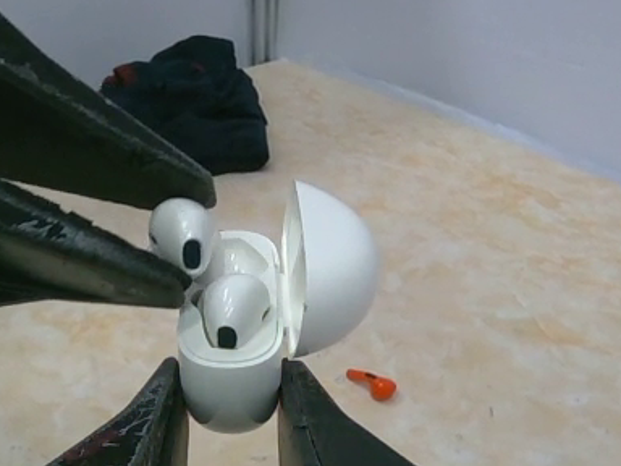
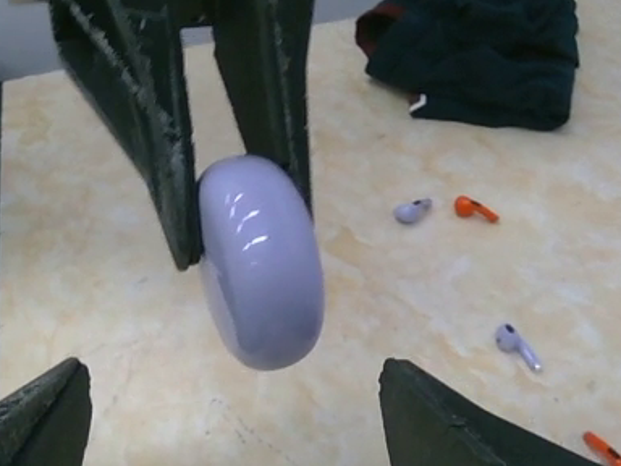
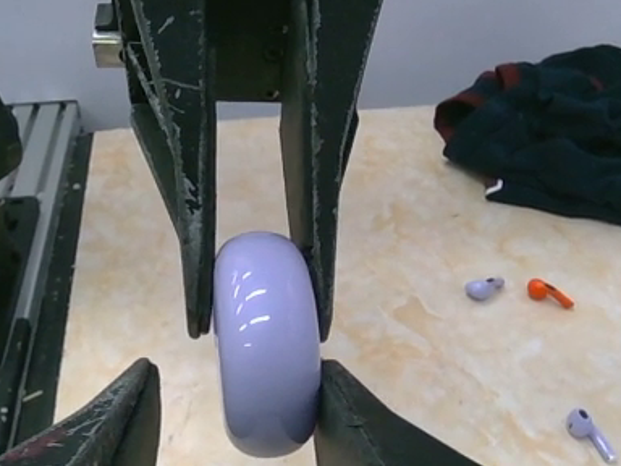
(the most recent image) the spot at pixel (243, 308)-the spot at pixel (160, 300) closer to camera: spot at pixel (243, 308)
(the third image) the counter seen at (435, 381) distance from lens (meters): 0.399
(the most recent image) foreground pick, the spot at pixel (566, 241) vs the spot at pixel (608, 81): spot at pixel (566, 241)
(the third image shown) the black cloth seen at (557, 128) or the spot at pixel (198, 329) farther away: black cloth seen at (557, 128)
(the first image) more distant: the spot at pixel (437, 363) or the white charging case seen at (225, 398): spot at pixel (437, 363)
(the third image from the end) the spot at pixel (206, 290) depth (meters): 0.124
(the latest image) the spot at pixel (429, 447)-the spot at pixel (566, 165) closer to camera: spot at pixel (429, 447)
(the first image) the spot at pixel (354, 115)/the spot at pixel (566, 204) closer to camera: spot at pixel (566, 204)
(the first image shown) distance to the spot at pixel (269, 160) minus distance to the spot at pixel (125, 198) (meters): 0.525
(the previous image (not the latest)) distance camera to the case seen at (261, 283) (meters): 0.124
